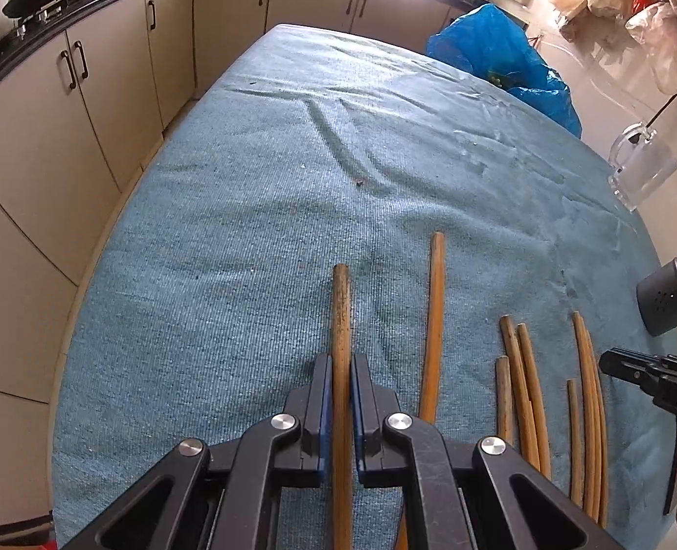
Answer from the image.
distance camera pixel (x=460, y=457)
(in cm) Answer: Maybe 6.2 centimetres.
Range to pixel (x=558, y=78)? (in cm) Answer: 42.0 centimetres.
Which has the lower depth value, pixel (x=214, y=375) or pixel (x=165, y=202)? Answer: Pixel (x=214, y=375).
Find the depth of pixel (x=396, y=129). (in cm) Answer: I'd estimate 22.4 centimetres.
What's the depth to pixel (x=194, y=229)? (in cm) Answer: It's 14.3 centimetres away.
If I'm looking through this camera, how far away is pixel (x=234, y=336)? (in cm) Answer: About 12.4 centimetres from the camera.
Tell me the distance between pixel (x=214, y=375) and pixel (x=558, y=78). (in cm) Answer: It's about 78.6 centimetres.
